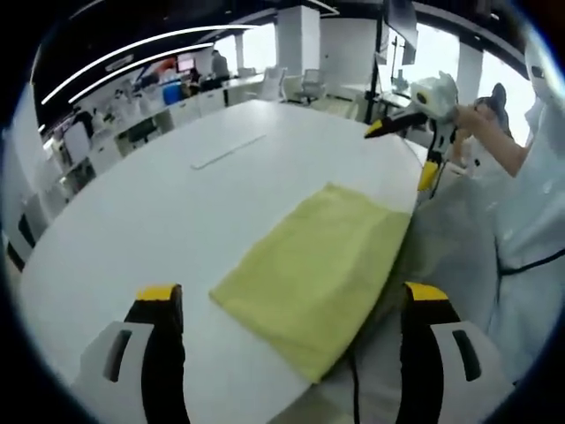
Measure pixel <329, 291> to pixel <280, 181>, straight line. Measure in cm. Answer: approx. 29.9 cm
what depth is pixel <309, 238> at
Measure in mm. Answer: approx. 334 mm
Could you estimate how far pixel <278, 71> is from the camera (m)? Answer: approx. 2.043 m
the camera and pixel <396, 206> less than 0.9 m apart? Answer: yes
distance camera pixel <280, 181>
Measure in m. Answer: approx. 0.468 m
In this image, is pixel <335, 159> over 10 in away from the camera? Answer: yes
